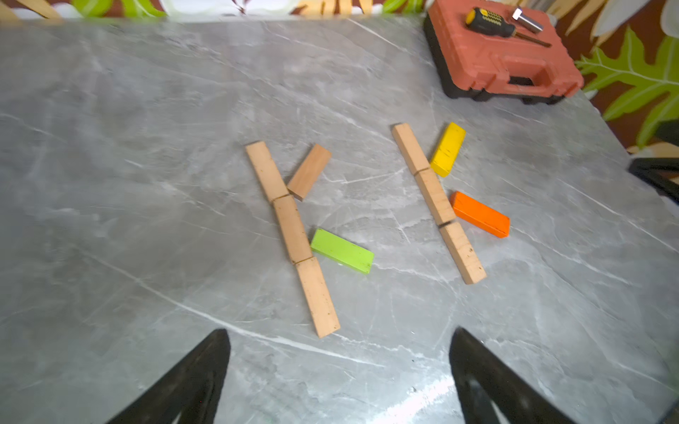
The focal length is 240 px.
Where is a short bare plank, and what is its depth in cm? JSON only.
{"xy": [309, 171], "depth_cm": 30.5}
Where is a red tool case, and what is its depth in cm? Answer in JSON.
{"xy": [495, 62], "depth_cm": 39.5}
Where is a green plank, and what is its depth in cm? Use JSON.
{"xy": [342, 250], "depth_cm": 28.1}
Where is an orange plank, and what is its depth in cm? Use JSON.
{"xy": [481, 214], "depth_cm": 34.3}
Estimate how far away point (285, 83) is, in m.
0.361
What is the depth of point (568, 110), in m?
0.497
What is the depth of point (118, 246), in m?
0.245
